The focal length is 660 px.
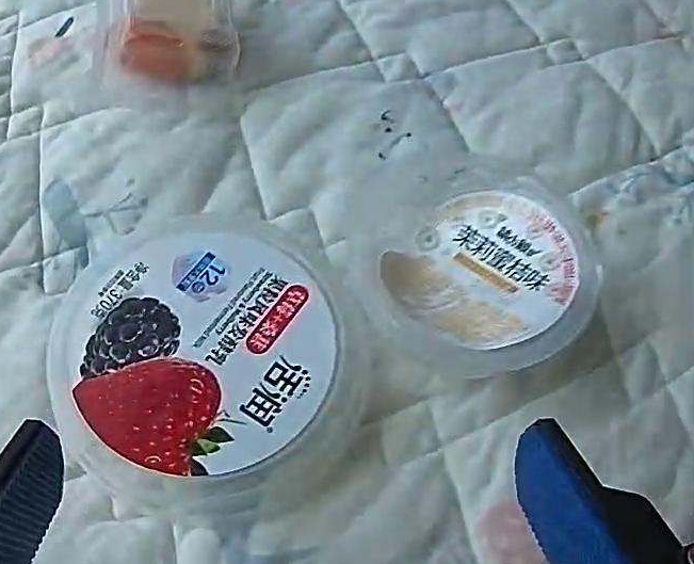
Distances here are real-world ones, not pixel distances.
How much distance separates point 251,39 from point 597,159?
5.95 inches

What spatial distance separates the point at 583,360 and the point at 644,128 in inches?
4.50

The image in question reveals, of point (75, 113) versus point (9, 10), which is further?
point (9, 10)

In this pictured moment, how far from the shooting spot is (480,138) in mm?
241

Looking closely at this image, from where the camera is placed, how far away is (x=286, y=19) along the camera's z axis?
0.898 feet

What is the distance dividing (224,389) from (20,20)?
0.745 feet

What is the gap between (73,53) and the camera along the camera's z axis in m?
0.259

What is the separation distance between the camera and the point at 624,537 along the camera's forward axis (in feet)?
0.268

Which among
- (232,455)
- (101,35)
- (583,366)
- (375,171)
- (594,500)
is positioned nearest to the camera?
(594,500)

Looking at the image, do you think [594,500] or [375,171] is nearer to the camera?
[594,500]

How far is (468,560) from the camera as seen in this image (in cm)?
16.3

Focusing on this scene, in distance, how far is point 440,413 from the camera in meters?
0.185

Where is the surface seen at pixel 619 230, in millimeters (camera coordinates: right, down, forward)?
(98, -17, 221)

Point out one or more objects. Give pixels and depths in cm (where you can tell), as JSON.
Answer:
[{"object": "gold label", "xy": [489, 276], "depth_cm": 18.1}, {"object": "small clear jelly cup", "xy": [170, 20]}, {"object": "round strawberry yogurt tub", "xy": [207, 372], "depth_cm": 17.0}]

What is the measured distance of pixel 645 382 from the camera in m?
0.192

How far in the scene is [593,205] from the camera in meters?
0.227

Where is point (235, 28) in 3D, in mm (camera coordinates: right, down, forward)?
(-47, -110, 267)

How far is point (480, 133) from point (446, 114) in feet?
0.051
